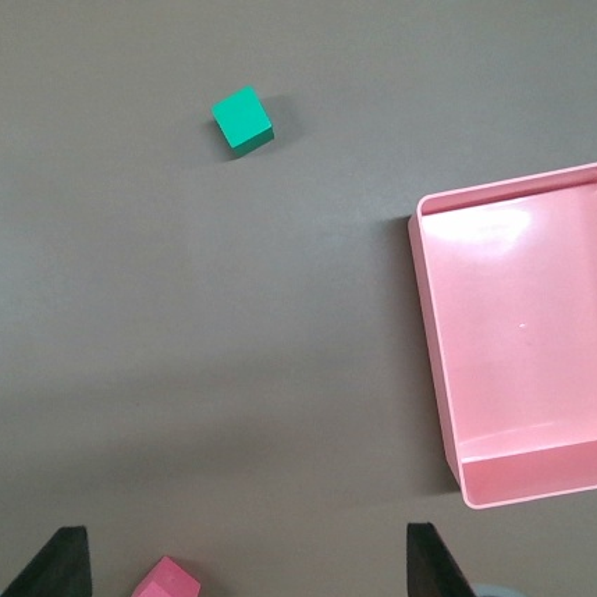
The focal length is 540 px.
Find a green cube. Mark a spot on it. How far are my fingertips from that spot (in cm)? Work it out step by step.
Where the fingertips would meet: pixel (248, 532), depth ≈ 16.4 cm
Green cube: pixel (242, 118), depth ≈ 56.0 cm
Ahead = object depth - fingertip depth = 56.0 - 16.4 = 39.6 cm
Right of the fingertips ≈ -3.3 cm
Down from the fingertips ≈ -28.6 cm
Total distance = √(ahead² + right² + down²) = √(39.6² + (-3.3)² + (-28.6)²) = 49.0 cm
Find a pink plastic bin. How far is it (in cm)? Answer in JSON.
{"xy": [551, 279], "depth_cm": 61.7}
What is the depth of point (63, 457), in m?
0.66
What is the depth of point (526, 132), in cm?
60.0
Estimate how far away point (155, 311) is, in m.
0.64
